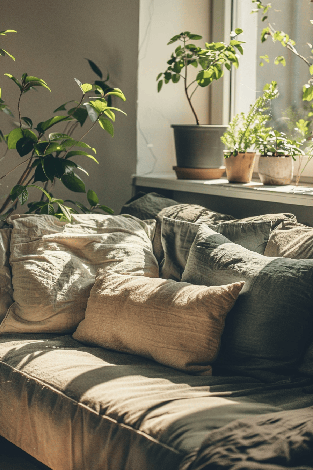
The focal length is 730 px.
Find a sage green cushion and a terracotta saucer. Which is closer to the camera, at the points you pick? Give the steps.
Sage green cushion: at (188, 232), depth ≈ 263.9 cm
Terracotta saucer: at (199, 173), depth ≈ 310.9 cm
Depths: 263.9 < 310.9
Closer to the camera: sage green cushion
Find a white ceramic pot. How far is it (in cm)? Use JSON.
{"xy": [276, 169], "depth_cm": 282.6}
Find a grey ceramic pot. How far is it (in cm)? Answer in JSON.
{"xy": [199, 146], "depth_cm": 308.7}
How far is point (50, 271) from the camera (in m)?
2.522
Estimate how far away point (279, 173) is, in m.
2.829
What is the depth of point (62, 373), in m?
2.171
